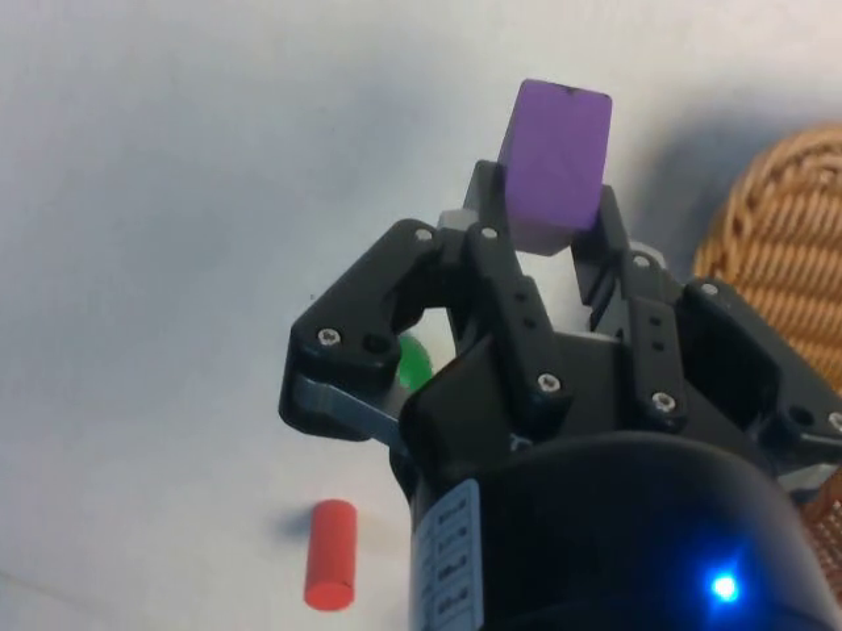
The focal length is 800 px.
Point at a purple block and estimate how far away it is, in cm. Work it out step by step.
Location: (554, 150)
Opposite edges: (539, 252), (562, 85)
Size in the image = √((562 - 539)² + (252 - 85)²) = 169 px
True size ≈ 4.7 cm
Distance = focal length × true size / size in the image = 800 × 4.7 / 169 = 22.2 cm
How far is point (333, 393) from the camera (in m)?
0.153
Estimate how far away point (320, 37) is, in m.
0.323
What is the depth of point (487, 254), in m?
0.178
